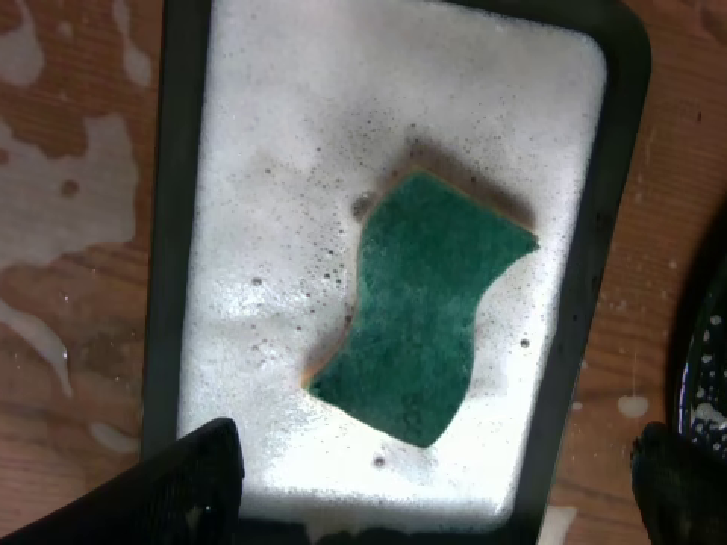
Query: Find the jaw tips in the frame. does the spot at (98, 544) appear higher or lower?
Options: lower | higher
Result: lower
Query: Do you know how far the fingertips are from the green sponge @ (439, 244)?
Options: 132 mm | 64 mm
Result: 132 mm
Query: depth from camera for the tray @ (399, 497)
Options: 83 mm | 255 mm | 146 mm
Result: 255 mm
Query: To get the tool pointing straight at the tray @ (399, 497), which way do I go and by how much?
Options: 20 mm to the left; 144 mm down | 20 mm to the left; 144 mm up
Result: 20 mm to the left; 144 mm down
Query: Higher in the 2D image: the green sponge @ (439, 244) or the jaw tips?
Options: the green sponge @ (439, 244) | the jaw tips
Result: the green sponge @ (439, 244)
